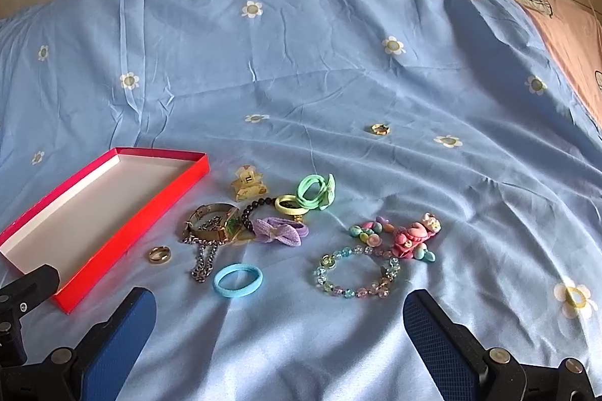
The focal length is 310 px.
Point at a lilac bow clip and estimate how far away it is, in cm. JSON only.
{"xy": [289, 233], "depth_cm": 27.0}
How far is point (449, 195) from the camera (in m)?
0.30
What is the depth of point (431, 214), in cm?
27.7
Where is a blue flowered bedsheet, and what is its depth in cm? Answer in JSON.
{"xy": [291, 396], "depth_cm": 15.8}
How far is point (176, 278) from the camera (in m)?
0.26
